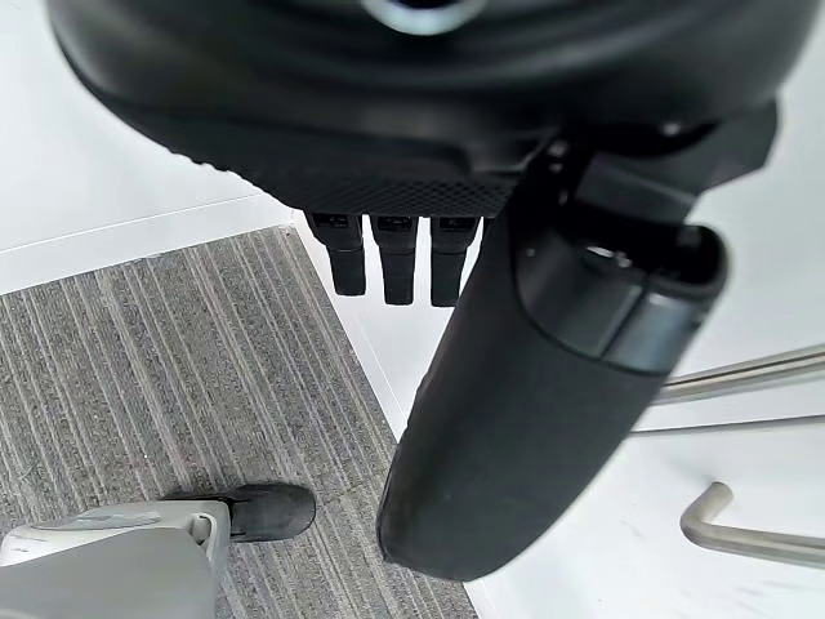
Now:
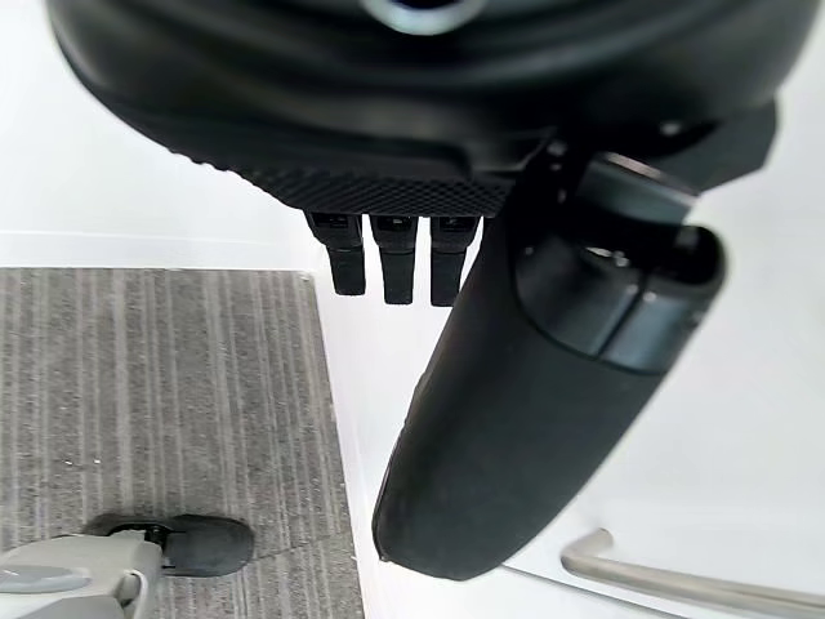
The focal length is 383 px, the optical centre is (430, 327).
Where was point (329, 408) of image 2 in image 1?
[350, 354]
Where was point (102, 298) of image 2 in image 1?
[94, 303]
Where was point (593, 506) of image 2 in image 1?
hidden
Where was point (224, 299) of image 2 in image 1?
[214, 274]
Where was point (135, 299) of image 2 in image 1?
[127, 296]
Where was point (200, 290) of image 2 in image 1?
[186, 271]
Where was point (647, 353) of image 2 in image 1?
on the gripper
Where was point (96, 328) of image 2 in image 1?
[98, 333]
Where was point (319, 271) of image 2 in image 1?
[298, 222]
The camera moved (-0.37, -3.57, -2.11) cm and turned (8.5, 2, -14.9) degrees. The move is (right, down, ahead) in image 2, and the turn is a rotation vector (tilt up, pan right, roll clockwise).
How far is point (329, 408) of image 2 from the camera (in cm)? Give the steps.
In image 1: (350, 354)
Lens distortion: small
Without the rotation = (350, 354) rotated by (-8.5, -2, 14.9) degrees = (323, 388)
Disparity in y = 388 - 408 = -20 px
Pixels from centre = 388 - 327 = 61 px
Depth = (focal length · move down - pixels from centre · move ahead) / disparity = (383 · (-3.57) - 61 · (-2.11)) / (-20) = (-1367.31 - (-128.71)) / (-20) = -1238.6 / (-20) = 61.9 cm
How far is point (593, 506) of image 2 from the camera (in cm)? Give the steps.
In image 1: hidden, so can't triangulate
Depth ≈ 20.0 cm
